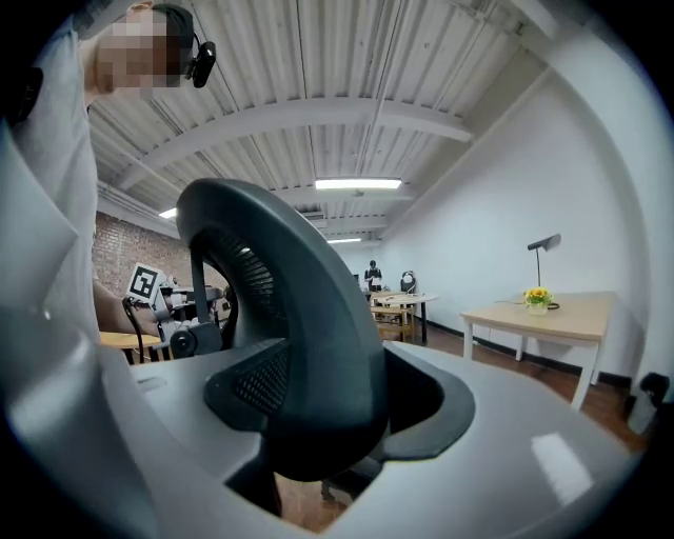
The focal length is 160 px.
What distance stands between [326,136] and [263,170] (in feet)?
3.654

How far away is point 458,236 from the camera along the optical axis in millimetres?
2015

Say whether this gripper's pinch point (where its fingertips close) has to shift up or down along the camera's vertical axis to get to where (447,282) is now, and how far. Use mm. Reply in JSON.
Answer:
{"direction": "down", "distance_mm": 240}

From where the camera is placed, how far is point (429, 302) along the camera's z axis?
2.882 m

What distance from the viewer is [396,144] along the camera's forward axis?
1.858 meters

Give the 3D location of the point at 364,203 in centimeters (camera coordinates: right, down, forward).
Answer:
(60.0, -147.1, 365.6)

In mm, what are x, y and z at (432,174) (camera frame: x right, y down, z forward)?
(1516, -1492, 2198)

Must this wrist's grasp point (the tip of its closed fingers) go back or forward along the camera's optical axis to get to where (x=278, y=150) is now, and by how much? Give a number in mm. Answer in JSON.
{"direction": "forward", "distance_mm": 1677}

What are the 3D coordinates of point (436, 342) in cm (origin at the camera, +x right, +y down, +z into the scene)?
(142.8, 115.0, 201.4)

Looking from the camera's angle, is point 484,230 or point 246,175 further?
point 246,175

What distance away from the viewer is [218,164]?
5.798ft

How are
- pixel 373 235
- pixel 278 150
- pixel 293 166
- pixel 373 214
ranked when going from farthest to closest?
pixel 373 235, pixel 373 214, pixel 293 166, pixel 278 150

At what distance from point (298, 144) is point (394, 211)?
2856 mm

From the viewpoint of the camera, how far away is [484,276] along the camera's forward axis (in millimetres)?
1605

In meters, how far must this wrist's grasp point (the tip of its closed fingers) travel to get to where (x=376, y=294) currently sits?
3.281

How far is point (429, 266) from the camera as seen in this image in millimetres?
2821

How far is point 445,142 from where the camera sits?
169.4cm

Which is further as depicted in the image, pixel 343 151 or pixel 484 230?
pixel 343 151

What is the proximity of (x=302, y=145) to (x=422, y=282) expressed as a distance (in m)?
3.204

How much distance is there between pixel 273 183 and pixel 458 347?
384.1 centimetres

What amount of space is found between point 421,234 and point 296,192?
8.301 ft

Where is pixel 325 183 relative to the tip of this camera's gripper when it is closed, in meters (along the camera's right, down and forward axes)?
(-0.166, -1.066, 1.749)

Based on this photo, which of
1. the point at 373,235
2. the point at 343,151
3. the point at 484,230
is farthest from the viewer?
the point at 373,235

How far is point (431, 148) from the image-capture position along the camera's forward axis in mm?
1876

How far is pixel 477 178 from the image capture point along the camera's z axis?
4.864 ft

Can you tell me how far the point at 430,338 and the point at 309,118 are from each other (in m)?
3.245
